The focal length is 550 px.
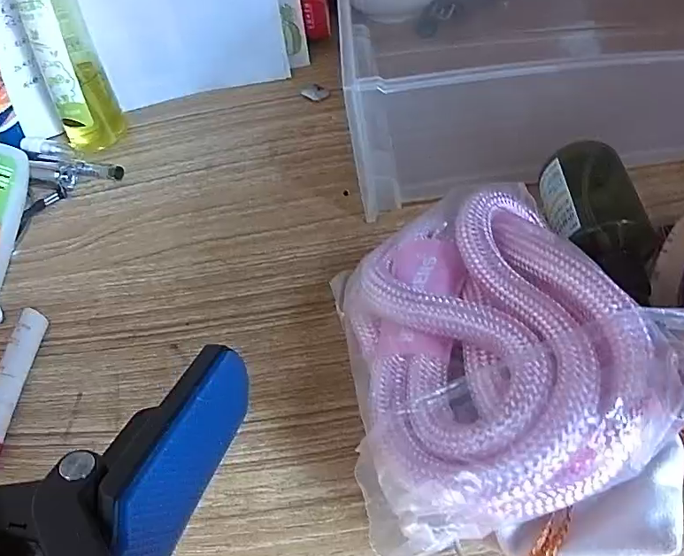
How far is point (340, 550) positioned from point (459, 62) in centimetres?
29.2

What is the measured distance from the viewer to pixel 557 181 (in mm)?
216

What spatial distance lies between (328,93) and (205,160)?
0.088 m

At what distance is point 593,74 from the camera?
0.203 m

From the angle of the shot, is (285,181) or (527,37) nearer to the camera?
(285,181)

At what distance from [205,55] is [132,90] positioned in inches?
2.40

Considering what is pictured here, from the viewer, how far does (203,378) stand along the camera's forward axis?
4.09 inches

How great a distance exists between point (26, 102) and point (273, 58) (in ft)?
0.610

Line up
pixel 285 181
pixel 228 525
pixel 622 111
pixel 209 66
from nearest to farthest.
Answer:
pixel 228 525
pixel 622 111
pixel 285 181
pixel 209 66

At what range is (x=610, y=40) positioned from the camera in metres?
0.326

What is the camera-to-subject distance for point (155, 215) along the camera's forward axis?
0.286 m

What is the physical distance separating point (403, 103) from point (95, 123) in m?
0.214

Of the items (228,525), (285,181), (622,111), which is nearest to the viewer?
(228,525)

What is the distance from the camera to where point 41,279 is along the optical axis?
272mm

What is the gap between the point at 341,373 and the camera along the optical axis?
0.705 ft

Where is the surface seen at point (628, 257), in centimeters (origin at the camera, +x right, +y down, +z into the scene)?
(11.2, -0.6, 19.2)

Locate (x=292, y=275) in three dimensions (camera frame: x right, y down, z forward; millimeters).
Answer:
(-23, -1, 248)

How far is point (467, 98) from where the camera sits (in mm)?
215

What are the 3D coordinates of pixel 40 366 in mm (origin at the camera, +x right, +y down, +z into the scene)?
(-152, 48, 239)

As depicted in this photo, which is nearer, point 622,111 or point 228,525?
point 228,525

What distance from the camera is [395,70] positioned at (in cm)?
33.2

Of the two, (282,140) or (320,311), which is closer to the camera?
(320,311)

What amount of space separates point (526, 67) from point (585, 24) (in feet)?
0.633
